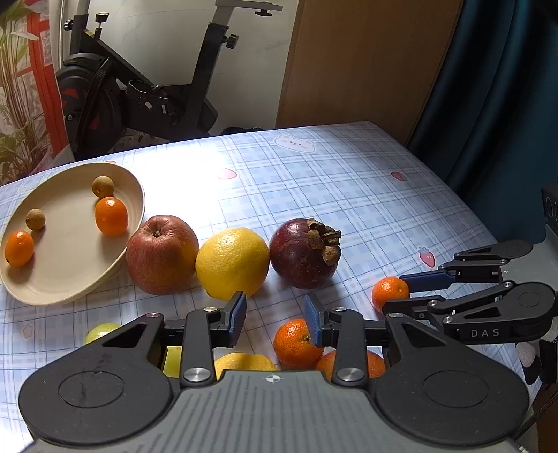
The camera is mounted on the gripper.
To reach the red apple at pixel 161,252, the cream plate at pixel 74,257 would have to move horizontally in the image, toward the right.
The horizontal direction the cream plate at pixel 74,257 must move in the image to reach the yellow fruit at pixel 233,260 is right.
Going from the cream plate at pixel 74,257 to the red fruit at pixel 305,252 in camera left/right, up/down and forward/back terms: 8.9 inches to the right, 0.4 inches up and 0.4 inches back.
